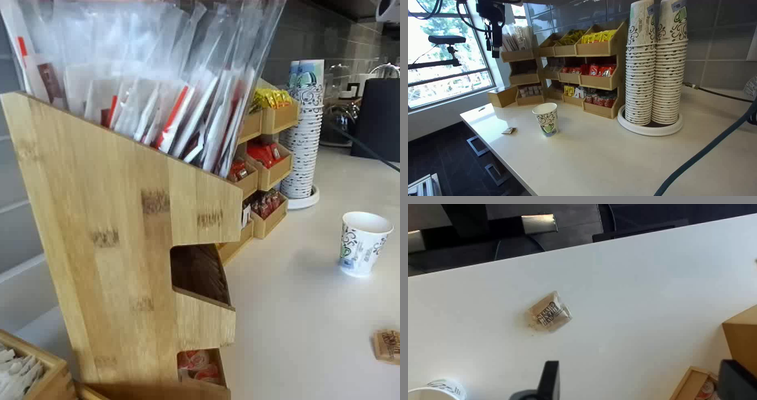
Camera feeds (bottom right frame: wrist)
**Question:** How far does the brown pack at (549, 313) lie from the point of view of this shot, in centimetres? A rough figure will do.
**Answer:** Approximately 45 centimetres.

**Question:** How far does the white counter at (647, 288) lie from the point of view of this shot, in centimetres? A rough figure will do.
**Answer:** Approximately 49 centimetres.

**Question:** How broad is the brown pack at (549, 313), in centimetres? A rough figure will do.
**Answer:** I'd estimate 6 centimetres.

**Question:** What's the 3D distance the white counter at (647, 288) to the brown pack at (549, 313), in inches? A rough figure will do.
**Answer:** The distance is about 7 inches.

